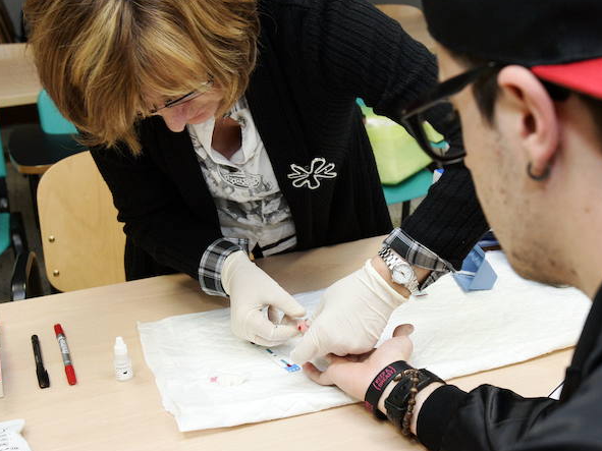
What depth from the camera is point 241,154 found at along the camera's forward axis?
1450 mm

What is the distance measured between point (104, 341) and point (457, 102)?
0.85 metres

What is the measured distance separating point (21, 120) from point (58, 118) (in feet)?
4.90

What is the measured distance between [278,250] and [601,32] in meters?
1.10

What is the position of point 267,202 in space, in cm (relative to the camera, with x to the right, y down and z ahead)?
(-6, -4, 153)

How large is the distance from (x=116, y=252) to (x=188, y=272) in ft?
2.06

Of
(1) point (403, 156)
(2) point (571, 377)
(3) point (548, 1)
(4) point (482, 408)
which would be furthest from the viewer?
(1) point (403, 156)

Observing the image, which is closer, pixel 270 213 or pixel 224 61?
pixel 224 61

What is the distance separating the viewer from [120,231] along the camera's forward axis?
2035mm

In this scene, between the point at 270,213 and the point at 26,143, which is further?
the point at 26,143

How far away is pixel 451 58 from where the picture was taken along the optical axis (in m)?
0.69

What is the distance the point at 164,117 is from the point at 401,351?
19.4 inches

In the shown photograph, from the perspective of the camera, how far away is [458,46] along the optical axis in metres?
0.67

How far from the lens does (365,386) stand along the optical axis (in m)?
1.14

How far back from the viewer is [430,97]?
69cm

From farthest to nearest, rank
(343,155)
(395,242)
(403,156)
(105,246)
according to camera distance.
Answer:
(403,156)
(105,246)
(343,155)
(395,242)

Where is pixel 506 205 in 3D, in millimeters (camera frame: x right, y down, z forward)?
(167, -17, 687)

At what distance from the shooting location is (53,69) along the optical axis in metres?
1.17

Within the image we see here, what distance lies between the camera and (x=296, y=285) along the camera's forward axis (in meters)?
1.52

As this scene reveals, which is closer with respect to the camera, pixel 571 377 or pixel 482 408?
pixel 571 377

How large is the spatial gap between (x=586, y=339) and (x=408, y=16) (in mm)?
3743

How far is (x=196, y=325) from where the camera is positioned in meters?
1.40

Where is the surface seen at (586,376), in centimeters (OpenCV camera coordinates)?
(21, 11, 63)
